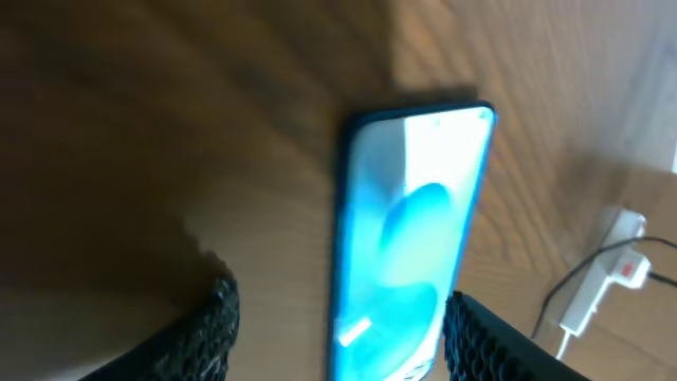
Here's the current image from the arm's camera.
> Point <285, 73> or the phone at <412, 233>, which one's closer? Return JSON.
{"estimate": "point <285, 73>"}
> Determine the distance from the phone at <412, 233> to point <641, 17>. Give it in cm. Return JSON.
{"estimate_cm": 26.3}
> In this photo, does point <241, 73> lie less than 10 centimeters from the point the shot was taken from? Return JSON.
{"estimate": true}
> Give me the range from the camera to point <131, 216>. Give it in cm. Return JSON.
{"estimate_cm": 7.2}
> Tell me the distance between point <270, 54> and point <249, 343>. Give it in cm. Return JSON.
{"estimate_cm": 8.6}
> How far are point <131, 216> and point <241, 73> from each other (cm)? Return JSON.
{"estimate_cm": 3.9}
